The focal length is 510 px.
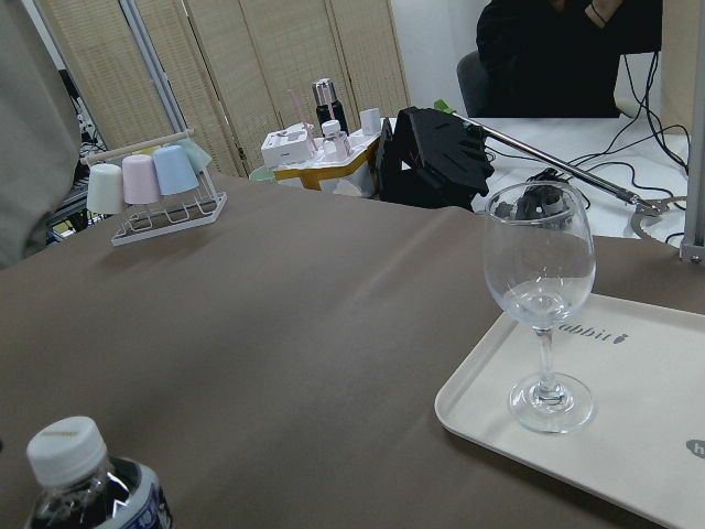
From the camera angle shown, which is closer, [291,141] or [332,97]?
[291,141]

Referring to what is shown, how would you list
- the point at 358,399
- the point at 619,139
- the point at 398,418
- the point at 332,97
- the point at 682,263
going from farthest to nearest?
1. the point at 332,97
2. the point at 619,139
3. the point at 682,263
4. the point at 358,399
5. the point at 398,418

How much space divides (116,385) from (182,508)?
0.25 metres

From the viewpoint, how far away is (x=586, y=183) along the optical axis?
0.98 m

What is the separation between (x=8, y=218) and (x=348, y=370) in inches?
57.21

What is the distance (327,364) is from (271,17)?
6.099 feet

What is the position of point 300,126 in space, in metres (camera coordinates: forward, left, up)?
(1.256, 0.132, 0.337)

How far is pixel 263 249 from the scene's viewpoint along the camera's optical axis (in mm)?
865

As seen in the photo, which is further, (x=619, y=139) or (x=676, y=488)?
(x=619, y=139)

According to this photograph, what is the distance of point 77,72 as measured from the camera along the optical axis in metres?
1.61

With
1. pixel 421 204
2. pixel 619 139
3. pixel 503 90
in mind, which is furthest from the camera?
pixel 503 90

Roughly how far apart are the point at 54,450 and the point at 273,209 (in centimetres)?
80.4

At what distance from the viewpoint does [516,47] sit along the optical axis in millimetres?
1371

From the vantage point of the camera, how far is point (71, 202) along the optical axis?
1.70 metres

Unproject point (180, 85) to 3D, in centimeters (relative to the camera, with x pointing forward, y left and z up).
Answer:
(170.2, 58.1, 59.3)

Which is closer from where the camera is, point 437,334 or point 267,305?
point 437,334

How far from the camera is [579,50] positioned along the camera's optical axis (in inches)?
52.16

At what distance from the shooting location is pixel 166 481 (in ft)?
1.59

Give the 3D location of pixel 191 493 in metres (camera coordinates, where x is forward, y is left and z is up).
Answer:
(0.465, 0.149, -0.211)

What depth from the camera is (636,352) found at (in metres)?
0.47

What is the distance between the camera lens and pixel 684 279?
532 mm

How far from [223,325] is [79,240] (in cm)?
65.5

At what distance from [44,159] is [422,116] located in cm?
129.7
